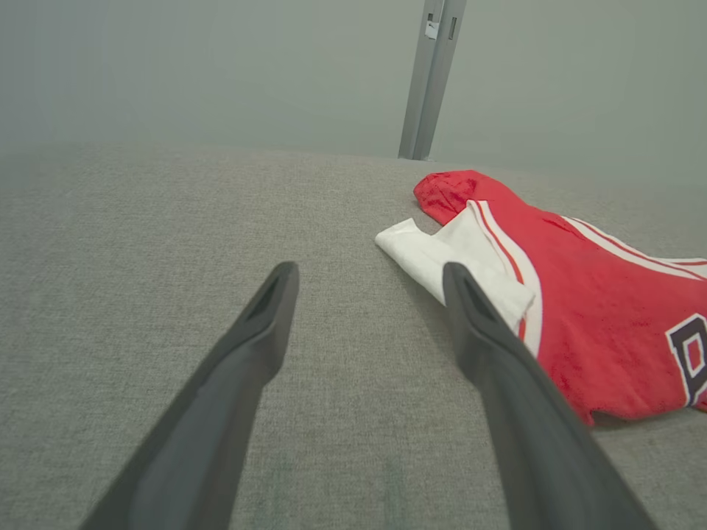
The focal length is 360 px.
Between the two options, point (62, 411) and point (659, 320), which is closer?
point (62, 411)

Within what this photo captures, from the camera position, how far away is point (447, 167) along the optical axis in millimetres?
425

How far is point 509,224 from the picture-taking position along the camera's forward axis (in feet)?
0.871

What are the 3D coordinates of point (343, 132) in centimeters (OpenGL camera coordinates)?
(-1.9, 26.4, -70.7)

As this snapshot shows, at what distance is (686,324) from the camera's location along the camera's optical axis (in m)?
0.180

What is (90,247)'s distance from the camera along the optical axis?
24.2 centimetres

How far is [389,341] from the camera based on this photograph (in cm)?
20.6

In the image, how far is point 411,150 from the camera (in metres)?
0.745

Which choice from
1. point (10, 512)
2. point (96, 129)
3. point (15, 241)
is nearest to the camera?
point (10, 512)

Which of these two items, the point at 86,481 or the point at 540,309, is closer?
the point at 86,481

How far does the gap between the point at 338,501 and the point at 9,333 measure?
7.47 inches

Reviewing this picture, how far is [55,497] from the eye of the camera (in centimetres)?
13.9

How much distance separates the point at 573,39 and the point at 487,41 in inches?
6.44

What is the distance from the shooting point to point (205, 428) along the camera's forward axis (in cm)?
6.3

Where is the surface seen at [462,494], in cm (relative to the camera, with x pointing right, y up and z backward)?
(4.7, -9.9, -15.5)

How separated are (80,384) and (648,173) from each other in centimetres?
108.0

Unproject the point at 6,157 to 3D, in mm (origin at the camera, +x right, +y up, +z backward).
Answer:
(-352, 109, -350)

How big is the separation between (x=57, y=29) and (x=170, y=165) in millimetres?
476

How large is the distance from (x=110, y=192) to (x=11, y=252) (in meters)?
0.087

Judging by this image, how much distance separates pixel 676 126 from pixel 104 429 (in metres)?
1.075

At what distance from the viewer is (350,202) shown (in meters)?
0.317

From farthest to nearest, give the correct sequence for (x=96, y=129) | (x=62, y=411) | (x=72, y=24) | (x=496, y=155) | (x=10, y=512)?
(x=496, y=155) → (x=96, y=129) → (x=72, y=24) → (x=62, y=411) → (x=10, y=512)
